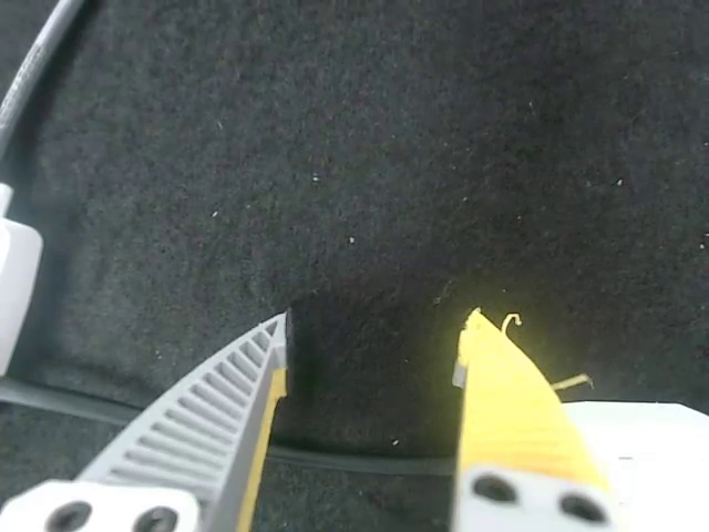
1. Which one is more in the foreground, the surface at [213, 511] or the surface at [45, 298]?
That's the surface at [213, 511].
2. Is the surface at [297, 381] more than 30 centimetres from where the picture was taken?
Nope
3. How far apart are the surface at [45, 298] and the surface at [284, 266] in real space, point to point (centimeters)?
~6.1 centimetres
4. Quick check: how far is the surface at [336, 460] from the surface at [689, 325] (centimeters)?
Looks like 11.3 centimetres.
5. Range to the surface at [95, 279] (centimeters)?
I'd estimate 13.2 centimetres.
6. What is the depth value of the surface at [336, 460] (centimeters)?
Close to 13.9 centimetres.
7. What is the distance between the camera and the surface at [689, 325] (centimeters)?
15.3 centimetres.
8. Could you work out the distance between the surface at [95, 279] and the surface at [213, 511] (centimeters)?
I get 8.0 centimetres.
